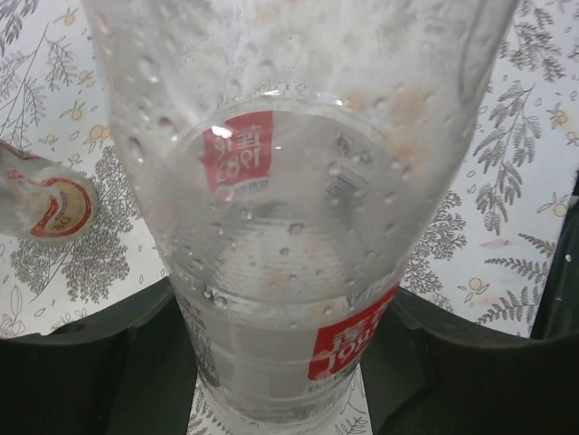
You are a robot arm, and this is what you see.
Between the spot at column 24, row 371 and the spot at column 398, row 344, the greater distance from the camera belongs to the spot at column 398, row 344.
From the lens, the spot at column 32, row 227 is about 8 inches away.
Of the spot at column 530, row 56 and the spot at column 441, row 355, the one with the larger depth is the spot at column 530, row 56.
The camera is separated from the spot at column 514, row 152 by 9 inches.
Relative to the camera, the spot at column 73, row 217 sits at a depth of 9 inches.
